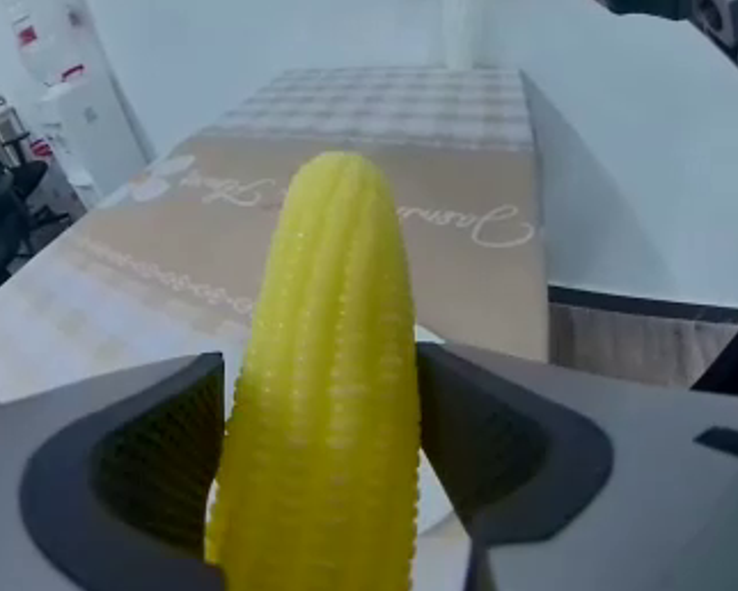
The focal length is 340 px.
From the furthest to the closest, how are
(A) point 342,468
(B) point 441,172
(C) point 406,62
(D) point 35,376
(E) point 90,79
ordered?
(E) point 90,79 > (C) point 406,62 > (B) point 441,172 > (D) point 35,376 > (A) point 342,468

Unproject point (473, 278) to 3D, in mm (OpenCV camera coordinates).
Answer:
(91, -13, 306)

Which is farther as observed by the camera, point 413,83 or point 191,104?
point 191,104

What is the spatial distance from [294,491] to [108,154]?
1562 mm

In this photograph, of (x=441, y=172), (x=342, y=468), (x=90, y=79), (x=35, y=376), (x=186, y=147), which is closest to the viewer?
(x=342, y=468)

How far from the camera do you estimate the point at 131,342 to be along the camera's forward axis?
282 mm

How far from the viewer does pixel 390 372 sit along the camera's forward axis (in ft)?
0.321

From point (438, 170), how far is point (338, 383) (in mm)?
373

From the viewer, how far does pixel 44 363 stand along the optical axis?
0.264 meters

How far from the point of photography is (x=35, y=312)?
30.1 centimetres

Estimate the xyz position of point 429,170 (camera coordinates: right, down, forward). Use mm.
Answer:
(78, -150, 409)

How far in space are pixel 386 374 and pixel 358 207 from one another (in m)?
0.051

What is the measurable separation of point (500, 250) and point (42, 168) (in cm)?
220.9

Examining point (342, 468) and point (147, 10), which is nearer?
point (342, 468)

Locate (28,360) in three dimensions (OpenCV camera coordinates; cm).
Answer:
(-33.3, 9.3, 26.3)

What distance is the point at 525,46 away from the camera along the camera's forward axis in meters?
0.572

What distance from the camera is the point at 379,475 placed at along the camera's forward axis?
0.305ft

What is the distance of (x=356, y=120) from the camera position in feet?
1.697

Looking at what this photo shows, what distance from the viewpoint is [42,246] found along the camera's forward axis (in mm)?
1496

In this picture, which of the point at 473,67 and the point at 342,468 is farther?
the point at 473,67

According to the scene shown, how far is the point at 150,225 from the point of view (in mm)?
389

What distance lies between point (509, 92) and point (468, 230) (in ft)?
1.219

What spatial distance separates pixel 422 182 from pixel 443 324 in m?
0.191
